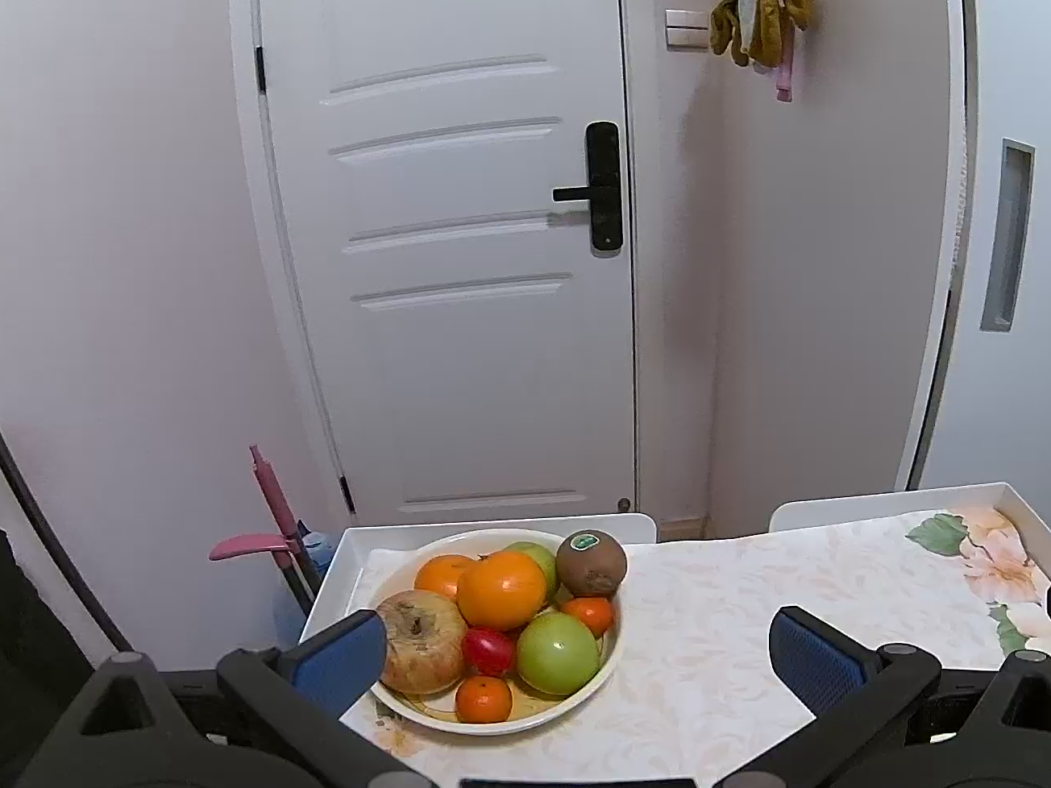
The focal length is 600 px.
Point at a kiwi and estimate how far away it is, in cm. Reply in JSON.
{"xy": [591, 558], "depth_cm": 41.4}
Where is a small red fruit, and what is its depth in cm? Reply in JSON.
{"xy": [488, 649], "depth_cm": 36.4}
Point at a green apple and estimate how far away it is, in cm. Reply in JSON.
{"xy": [555, 649], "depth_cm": 37.0}
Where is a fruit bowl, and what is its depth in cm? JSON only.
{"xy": [434, 711], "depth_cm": 37.7}
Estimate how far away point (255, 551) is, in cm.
61.6
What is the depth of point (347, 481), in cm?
150.9
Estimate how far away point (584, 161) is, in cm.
111.4
